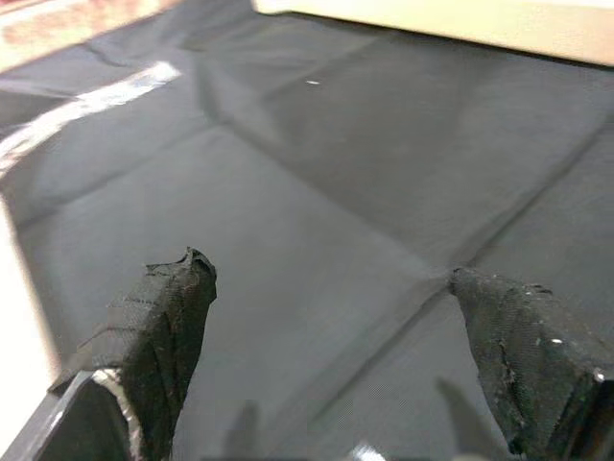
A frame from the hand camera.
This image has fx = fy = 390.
> Depth-wise, which is further back, pixel (196, 91) or pixel (192, 24)?
Pixel (192, 24).
> Depth-wise, which is further back, pixel (164, 306) or pixel (583, 302)?
Pixel (583, 302).
> Depth-wise, which is further back, pixel (583, 197) or pixel (105, 74)?
Pixel (105, 74).
